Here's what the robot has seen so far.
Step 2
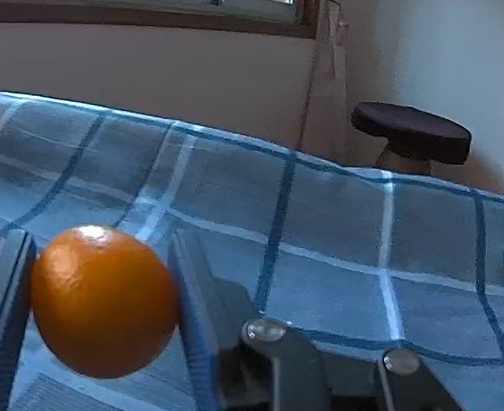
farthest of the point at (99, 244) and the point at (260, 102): point at (260, 102)
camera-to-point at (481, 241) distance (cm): 42.0
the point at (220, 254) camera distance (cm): 37.5
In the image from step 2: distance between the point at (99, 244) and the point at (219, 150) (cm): 36.2
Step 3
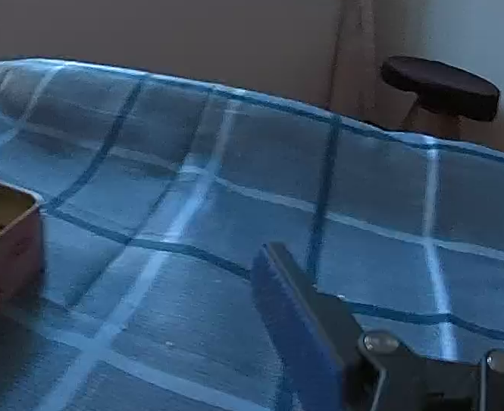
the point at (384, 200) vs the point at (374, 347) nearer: point at (374, 347)
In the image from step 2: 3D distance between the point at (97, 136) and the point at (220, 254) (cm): 19.1
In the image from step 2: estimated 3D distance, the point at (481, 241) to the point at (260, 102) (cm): 189.3
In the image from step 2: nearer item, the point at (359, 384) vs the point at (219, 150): point at (359, 384)
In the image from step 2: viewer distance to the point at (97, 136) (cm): 45.5
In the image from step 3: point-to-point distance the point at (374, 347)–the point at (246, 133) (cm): 36.3
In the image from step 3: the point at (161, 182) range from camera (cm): 39.8
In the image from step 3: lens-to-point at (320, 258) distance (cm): 35.3
